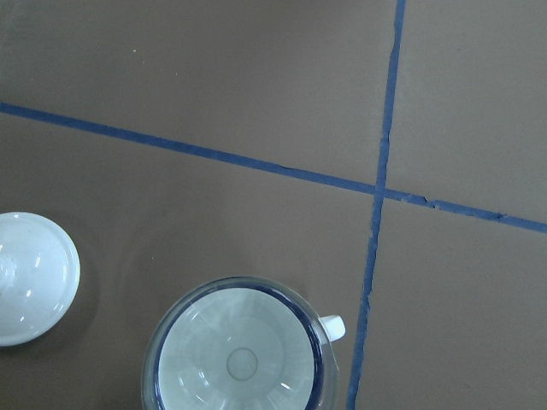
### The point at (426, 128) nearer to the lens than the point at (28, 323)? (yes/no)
No.

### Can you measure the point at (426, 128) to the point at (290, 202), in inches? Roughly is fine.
approx 7 inches

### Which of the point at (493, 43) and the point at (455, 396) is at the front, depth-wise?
The point at (455, 396).

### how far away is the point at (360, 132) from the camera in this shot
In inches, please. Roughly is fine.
16 inches or so.

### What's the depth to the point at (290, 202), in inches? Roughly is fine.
15 inches or so.

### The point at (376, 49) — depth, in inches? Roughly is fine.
Somewhere near 17 inches.

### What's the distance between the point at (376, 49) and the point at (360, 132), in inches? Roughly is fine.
Approximately 4 inches.

